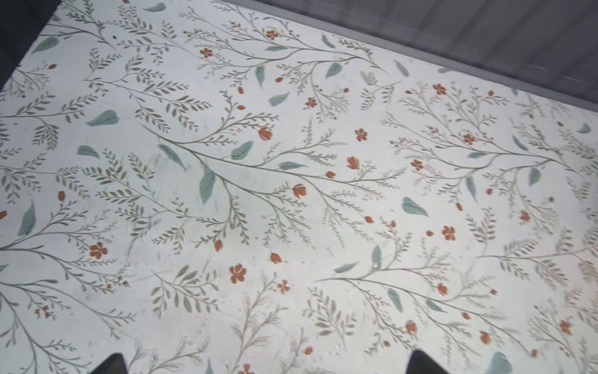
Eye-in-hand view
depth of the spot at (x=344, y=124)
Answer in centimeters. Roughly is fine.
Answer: Estimated at 36 centimeters.
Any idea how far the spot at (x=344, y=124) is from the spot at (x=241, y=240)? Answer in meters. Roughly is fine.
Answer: 0.18 meters or so.
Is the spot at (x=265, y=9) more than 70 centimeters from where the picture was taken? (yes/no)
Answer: no
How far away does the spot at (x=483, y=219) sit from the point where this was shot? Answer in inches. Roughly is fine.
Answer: About 14 inches from the camera.
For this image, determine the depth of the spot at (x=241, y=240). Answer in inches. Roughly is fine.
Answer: Estimated at 11 inches.
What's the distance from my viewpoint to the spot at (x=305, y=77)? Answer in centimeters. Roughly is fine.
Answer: Somewhere near 37 centimeters.
